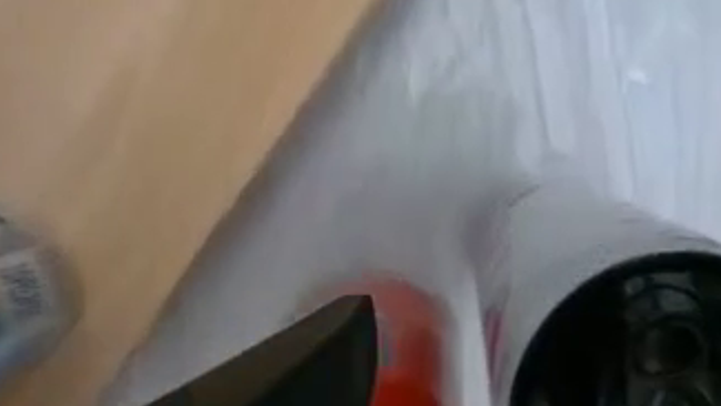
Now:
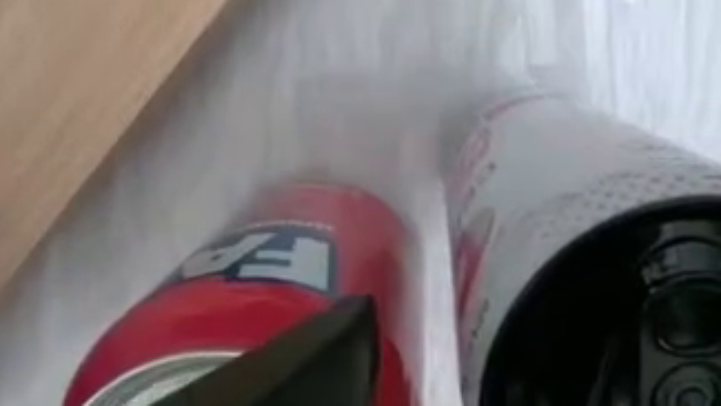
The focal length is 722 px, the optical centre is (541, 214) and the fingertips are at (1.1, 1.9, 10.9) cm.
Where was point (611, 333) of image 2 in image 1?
[604, 366]
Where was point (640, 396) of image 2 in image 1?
out of view
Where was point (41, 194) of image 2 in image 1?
[138, 304]
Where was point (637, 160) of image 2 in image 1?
[618, 229]
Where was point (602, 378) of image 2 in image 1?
[602, 403]
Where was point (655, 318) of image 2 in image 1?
[636, 352]
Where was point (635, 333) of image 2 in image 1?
[622, 366]
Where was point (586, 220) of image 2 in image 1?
[576, 279]
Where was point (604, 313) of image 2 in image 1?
[599, 356]
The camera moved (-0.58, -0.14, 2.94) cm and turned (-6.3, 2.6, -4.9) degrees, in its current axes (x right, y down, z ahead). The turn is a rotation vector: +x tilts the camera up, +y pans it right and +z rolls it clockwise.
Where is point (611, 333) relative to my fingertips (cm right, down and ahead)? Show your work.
Match in image 1: (604, 366)
Lens distortion: small
Corrected for the turn = (604, 366) rotated by (6.3, -2.6, 4.9) degrees = (561, 288)
Shift in x = 561 - 611 = -50 px
Pixels from centre = 561 - 541 = 20 px
Depth = (focal length * move right - pixels from centre * move ahead) / shift = (722 * (-0.58) - 20 * 2.94) / (-50) = (-418.76 - 58.8) / (-50) = -477.56 / (-50) = 9.6 cm
Right of the camera = (x - centre x) * depth / focal length = (611 - 541) * 9.6 / 722 = 0.9 cm
Down from the camera = (y - centre y) * depth / focal length = (333 - 214) * 9.6 / 722 = 1.6 cm
From the fingertips = (right, down, depth) - fingertips = (0.9, 1.6, 9.6) - (1.1, 1.9, 10.9) = (-0.2, -0.3, -1.3) cm
Between the fingers? yes
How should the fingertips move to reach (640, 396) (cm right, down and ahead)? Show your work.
Match in image 1: out of view, so can't triangulate
Depth by eye ~ 9.3 cm
Right of the camera = (x - centre x) * depth / focal length = (640 - 541) * 9.3 / 722 = 1.3 cm
Down from the camera = (y - centre y) * depth / focal length = (396 - 214) * 9.3 / 722 = 2.3 cm
From the fingertips = (right, down, depth) - fingertips = (1.3, 2.3, 9.3) - (1.1, 1.9, 10.9) = (0.2, 0.4, -1.6) cm
Between the fingers? yes
